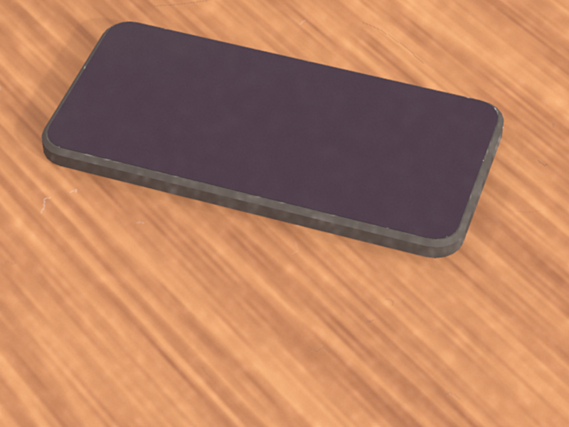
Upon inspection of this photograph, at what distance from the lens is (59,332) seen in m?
0.526

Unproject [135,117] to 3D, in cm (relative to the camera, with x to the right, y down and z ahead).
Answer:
(-4.9, -3.1, 57.7)

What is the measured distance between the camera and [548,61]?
0.608 m

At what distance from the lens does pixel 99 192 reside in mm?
566

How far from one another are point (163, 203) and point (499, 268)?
0.108 meters

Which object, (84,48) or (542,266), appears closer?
(542,266)

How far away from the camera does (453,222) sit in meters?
0.545

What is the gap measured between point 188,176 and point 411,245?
7.4 cm

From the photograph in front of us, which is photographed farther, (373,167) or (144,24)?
(144,24)

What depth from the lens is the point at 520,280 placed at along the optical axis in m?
0.540

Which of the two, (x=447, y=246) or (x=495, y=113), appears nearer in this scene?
(x=447, y=246)

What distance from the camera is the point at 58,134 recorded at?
1.876 ft

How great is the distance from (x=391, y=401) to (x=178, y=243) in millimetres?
88

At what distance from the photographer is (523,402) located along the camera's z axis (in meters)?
0.509

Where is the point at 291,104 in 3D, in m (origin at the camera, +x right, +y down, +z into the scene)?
(0.002, -0.036, 0.581)

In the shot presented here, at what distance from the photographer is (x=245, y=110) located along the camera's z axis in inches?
22.81

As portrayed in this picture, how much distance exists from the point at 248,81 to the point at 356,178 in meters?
0.057

